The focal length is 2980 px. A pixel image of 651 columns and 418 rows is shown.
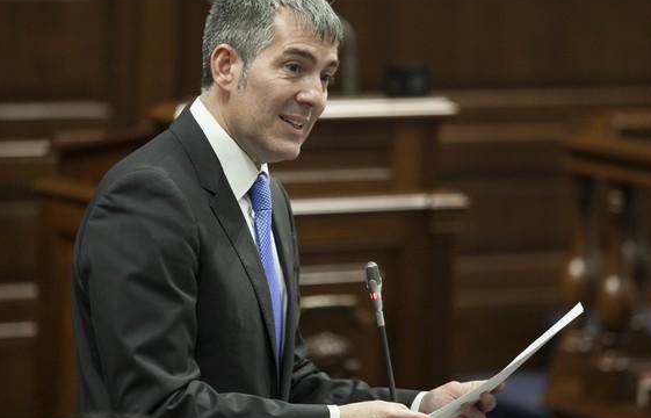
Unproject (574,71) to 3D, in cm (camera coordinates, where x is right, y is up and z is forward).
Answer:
(121, 67, 1446)

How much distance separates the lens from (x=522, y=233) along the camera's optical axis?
46.9ft

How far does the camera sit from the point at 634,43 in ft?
47.9

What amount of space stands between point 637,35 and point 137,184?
975 centimetres

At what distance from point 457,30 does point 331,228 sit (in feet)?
15.0

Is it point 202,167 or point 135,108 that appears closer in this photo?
point 202,167

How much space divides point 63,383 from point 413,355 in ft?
4.62

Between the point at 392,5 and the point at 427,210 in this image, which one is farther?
the point at 392,5

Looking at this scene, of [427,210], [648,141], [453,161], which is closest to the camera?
[427,210]

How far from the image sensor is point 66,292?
344 inches

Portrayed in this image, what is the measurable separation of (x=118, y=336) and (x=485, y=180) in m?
9.39

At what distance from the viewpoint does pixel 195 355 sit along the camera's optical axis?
5210 millimetres

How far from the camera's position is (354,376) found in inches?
366

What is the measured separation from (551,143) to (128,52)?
2.66 meters

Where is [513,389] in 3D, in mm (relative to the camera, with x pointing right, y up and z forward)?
(810, -777, 12846)

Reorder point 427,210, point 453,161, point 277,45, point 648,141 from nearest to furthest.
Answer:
point 277,45, point 427,210, point 648,141, point 453,161

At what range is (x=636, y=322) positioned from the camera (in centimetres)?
1088

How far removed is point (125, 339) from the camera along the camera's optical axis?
16.1ft

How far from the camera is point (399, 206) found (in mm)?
9633

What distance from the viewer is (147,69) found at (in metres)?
12.6

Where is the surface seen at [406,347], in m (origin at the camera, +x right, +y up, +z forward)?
(0.26, -0.45, 9.72)

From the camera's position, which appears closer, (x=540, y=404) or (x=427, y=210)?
(x=427, y=210)

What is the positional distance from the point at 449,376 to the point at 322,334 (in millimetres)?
795
